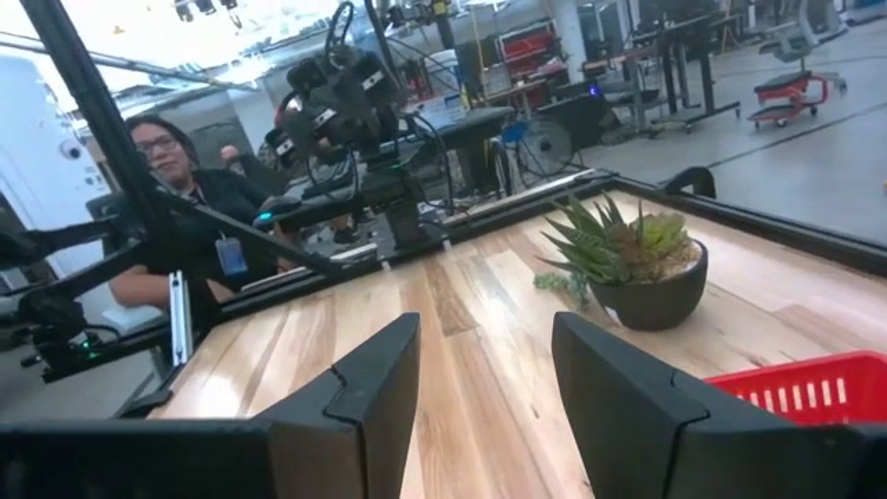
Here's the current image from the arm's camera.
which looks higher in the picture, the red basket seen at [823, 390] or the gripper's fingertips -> the gripper's fingertips
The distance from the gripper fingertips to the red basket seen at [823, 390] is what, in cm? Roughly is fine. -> 24 cm
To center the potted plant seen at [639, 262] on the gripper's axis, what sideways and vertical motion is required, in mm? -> right by 151 mm; down by 83 mm
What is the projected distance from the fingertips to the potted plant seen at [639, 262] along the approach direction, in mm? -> 252 mm
